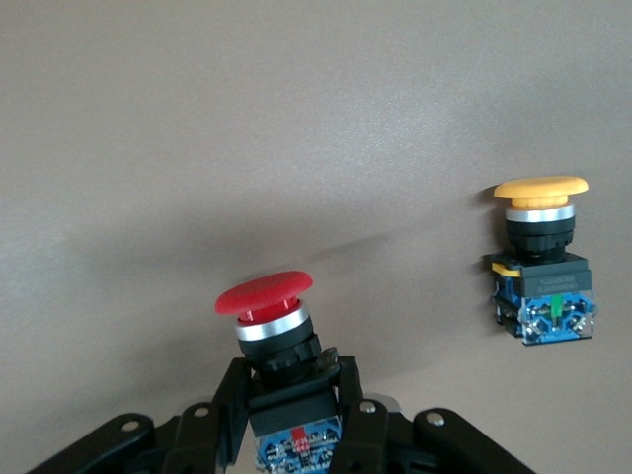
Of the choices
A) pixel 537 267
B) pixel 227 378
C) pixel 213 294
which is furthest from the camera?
pixel 213 294

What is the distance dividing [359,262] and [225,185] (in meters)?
0.08

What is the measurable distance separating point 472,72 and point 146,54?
16.4cm

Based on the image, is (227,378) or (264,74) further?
(264,74)

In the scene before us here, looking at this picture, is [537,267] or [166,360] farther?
[166,360]

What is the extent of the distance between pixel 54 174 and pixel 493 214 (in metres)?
0.23

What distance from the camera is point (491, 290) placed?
8.15 inches

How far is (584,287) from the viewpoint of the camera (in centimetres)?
17.7

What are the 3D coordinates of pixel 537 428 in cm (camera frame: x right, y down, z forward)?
(12.6, 10.9, 21.7)

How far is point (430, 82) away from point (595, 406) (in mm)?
204

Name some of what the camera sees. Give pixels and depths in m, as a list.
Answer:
- red button (265, 299): 0.141 m

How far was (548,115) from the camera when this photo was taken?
0.642 ft

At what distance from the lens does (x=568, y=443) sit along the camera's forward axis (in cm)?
21.8

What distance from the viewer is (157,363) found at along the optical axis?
0.21 metres

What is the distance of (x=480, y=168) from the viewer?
0.20 meters

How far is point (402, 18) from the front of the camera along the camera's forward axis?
188 mm

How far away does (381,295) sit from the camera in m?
0.21

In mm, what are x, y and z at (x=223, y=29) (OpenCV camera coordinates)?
(-47, -103, 187)
